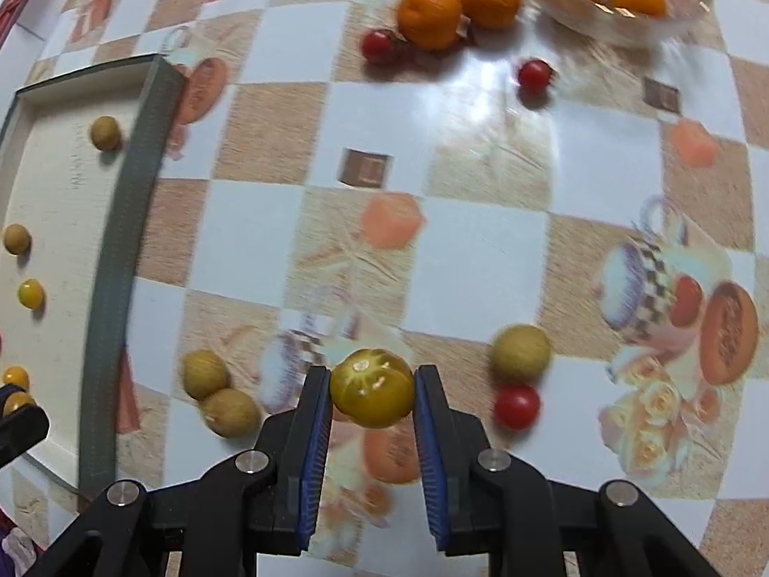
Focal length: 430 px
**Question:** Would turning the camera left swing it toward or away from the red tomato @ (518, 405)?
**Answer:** Away from

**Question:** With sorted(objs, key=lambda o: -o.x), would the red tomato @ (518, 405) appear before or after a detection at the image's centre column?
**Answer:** Before

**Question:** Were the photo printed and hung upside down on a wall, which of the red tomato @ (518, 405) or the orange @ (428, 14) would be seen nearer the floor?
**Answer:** The orange

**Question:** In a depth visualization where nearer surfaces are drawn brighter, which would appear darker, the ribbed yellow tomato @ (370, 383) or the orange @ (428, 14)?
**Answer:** The orange

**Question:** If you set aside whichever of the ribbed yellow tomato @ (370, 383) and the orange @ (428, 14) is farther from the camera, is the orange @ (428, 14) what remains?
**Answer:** No

